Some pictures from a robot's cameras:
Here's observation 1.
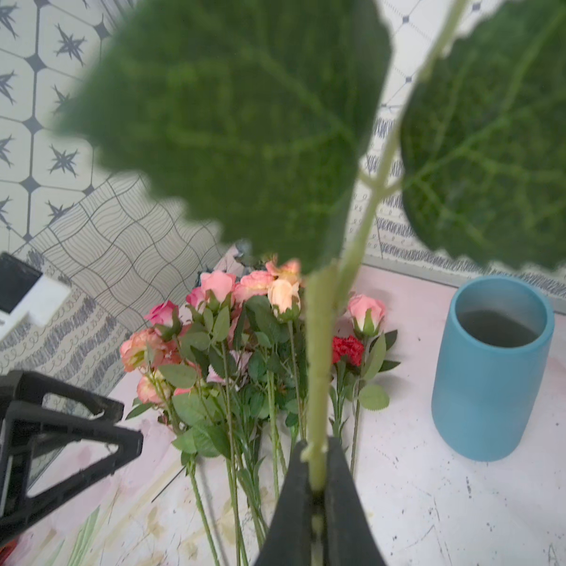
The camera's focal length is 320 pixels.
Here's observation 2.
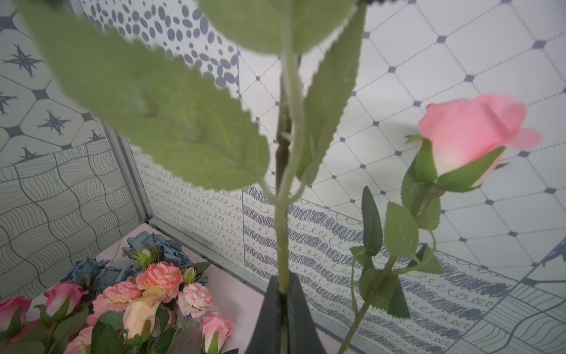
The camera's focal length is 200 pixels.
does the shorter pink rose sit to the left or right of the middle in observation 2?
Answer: left
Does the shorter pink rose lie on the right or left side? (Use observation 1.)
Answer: right
